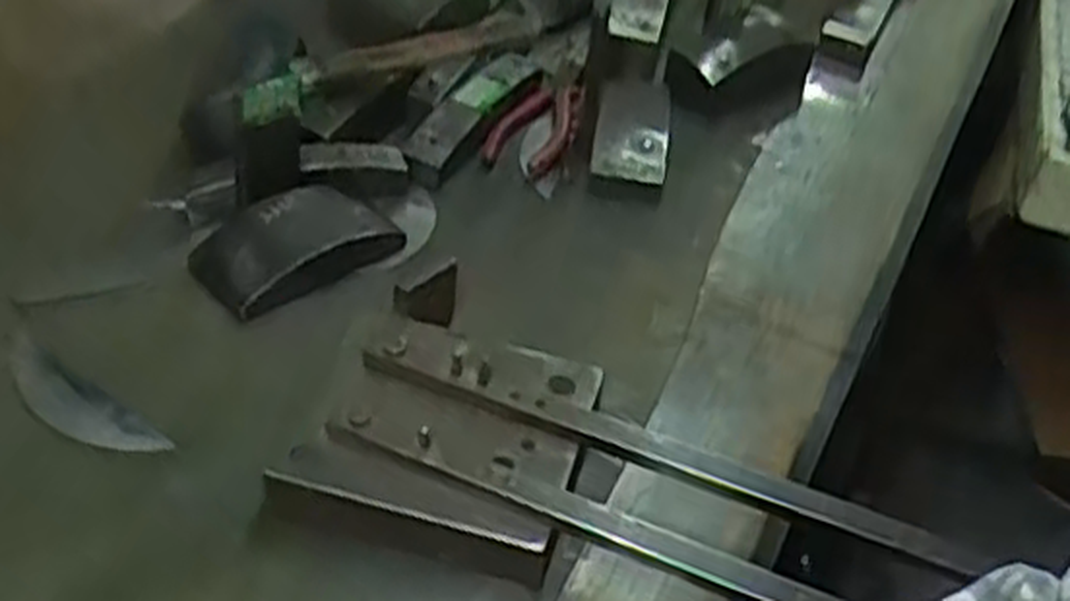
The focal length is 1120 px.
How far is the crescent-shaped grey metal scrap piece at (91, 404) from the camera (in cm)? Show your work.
Edges: (14, 333), (172, 450)
True span ≈ 10.1 cm
Span in pixels = √((172 − 14)² + (450 − 333)²) = 197 px
Depth = focal length × true span ÷ span in pixels = 1120 × 10.1 ÷ 197 = 57.4 cm
